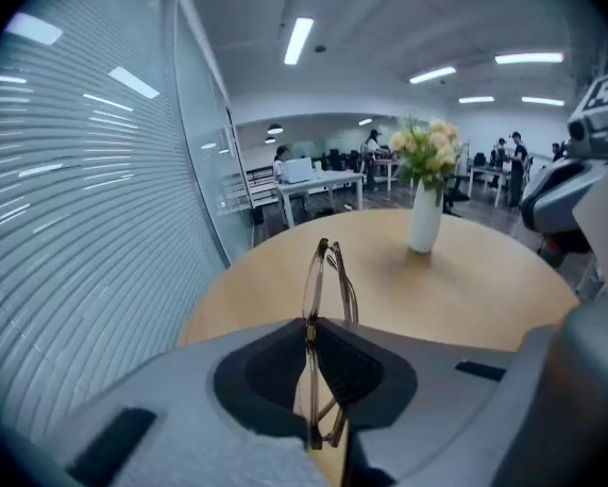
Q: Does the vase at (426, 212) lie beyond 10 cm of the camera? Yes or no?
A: yes
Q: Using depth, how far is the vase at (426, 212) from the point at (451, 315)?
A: roughly 23.5 cm
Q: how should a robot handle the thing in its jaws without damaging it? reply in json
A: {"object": "glasses", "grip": "light, just firm enough not to slip", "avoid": "squeezing or scratching the lenses, bending the thin frame", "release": "lower gently onto the table before opening the jaws"}
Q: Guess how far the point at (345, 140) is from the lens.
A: roughly 428.1 cm
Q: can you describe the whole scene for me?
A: a gripper is holding a pair of thin-framed glasses over a round wooden table, with a white vase of pale yellow and peach flowers further back. behind it is an open office with desks, a few people and bright ceiling lights. on the left there's a wall with slatted blinds and glass panels.
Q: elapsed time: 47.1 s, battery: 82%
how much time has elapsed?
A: 47.1 s
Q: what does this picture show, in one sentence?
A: it's a close-up view from a gripper at a round table in an office, with glasses between its jaws and a vase of flowers nearby.
